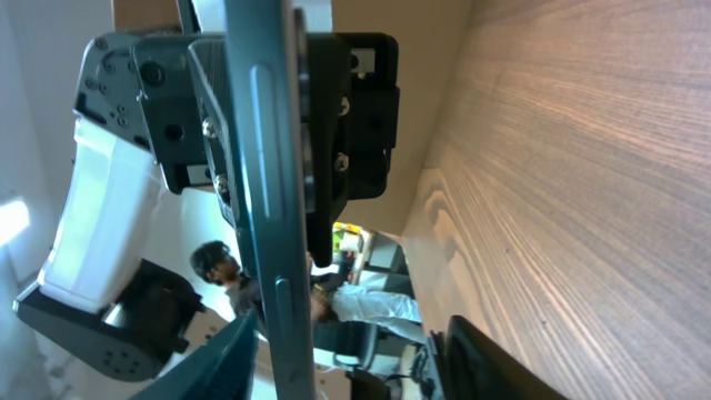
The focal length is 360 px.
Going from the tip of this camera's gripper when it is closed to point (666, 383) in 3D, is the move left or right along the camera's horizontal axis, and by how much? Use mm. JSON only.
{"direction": "right", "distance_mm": 191}

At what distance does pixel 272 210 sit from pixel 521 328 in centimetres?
37.2

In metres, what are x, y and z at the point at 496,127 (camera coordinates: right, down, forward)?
(0.205, -0.102, 0.513)

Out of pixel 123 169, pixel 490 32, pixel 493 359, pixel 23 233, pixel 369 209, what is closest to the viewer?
pixel 493 359

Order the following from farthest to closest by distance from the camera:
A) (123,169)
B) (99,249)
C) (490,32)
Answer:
(490,32) > (99,249) > (123,169)

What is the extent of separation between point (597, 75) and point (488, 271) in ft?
0.817

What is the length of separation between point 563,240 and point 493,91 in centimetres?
29.2

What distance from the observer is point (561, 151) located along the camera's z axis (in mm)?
357

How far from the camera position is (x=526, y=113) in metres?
0.438

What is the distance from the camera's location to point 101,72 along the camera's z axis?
190 millimetres

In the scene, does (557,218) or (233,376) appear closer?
(233,376)

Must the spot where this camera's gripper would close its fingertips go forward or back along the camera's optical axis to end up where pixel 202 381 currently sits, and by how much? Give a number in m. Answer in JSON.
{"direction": "back", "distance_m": 0.029}

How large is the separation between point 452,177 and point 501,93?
0.177 m

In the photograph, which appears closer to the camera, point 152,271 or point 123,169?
point 123,169

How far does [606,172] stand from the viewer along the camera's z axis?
29.5cm

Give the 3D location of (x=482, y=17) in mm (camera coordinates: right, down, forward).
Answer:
(238, -331, 652)

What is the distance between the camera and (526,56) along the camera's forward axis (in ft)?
1.530

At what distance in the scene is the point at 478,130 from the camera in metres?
0.574

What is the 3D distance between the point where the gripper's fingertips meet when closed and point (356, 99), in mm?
96

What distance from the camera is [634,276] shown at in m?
0.251

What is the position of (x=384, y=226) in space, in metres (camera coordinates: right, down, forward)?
(0.085, 0.071, 0.939)

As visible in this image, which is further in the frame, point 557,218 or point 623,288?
point 557,218

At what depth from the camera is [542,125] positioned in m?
0.398

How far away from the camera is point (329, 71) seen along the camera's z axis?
10.8 cm

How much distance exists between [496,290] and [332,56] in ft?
1.304

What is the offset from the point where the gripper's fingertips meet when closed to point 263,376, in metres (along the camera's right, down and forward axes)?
(-0.061, 0.087, 0.152)

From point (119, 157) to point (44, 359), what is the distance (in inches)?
156.22
